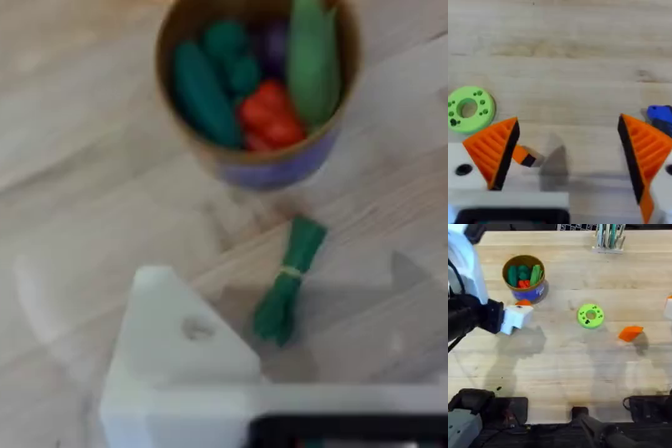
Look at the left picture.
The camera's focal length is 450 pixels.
**Question:** distance camera the surface at (233, 310)
**Answer:** Looks like 14.6 inches.

**Question:** Estimate the real-world distance between the surface at (55, 386) and the surface at (334, 236).
**Answer:** My estimate is 10.1 inches.

**Question:** Guess how far the surface at (415, 382) is from the lens.
**Answer:** 13.3 inches or so.

**Question:** What depth does the camera see the surface at (433, 184) at?
**Answer:** Somewhere near 14.9 inches.

**Question:** In this picture, how far from the camera is the surface at (55, 386)?
**Answer:** About 14.6 inches from the camera.

**Question:** Camera-to-surface at (293, 128) range?
**Answer:** Its depth is about 13.5 inches.

